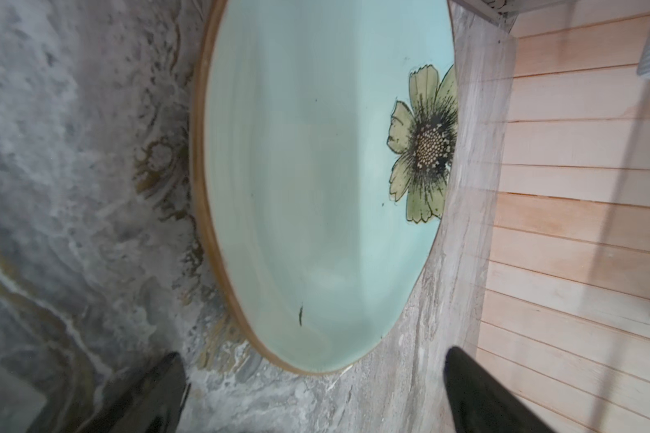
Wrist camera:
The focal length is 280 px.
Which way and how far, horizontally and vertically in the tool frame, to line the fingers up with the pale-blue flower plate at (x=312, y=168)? Move the gripper 0.1 centimeters right and 4.7 centimeters up.
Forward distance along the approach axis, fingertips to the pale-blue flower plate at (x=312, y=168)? That'd be 5.8 centimeters.
